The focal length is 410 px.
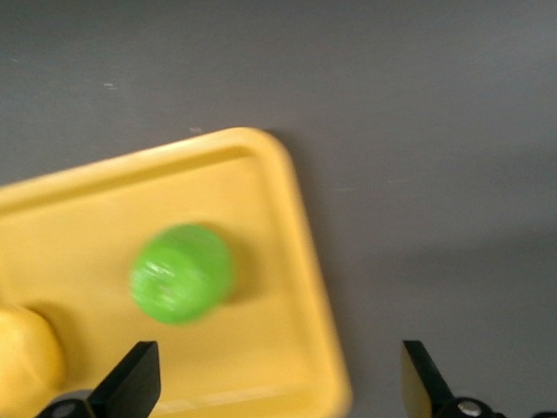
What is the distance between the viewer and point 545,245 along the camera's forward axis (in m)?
0.322

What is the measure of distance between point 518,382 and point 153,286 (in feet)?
1.042

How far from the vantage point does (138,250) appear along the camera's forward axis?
14.22 inches

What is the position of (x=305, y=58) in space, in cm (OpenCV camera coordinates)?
(2.1, -11.7, 31.8)

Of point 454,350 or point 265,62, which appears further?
point 454,350

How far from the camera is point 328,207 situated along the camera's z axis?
13.29 inches

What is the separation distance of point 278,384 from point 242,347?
0.048 m

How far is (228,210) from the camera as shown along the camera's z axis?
0.345 metres

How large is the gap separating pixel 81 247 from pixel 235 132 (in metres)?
0.177

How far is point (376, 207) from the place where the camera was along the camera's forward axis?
1.092 feet

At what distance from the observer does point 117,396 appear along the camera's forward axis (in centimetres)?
11.8

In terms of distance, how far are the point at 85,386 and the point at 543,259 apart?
0.423 meters

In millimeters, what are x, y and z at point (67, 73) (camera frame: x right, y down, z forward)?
(-172, -111, 343)

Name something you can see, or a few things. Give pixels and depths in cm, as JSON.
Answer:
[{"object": "apple", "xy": [180, 273], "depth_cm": 28.1}]

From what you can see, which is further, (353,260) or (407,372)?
(353,260)

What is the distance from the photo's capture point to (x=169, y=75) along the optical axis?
33.3cm

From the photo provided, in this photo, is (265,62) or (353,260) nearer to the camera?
(265,62)

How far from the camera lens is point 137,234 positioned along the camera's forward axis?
1.177 ft
